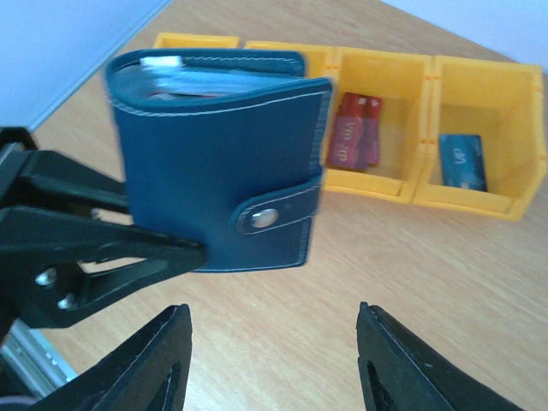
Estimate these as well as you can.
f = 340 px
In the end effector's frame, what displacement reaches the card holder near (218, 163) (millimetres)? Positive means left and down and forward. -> (19, -34, 40)
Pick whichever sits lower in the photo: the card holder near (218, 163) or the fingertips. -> the fingertips
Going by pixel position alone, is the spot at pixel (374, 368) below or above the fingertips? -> below
